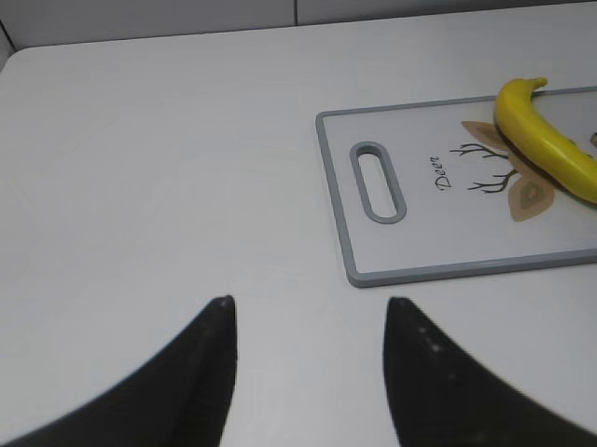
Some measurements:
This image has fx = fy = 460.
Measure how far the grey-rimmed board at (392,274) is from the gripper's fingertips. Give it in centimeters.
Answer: 27.2cm
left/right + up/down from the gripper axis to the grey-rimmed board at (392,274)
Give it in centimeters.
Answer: 7.2cm to the right, 11.2cm down
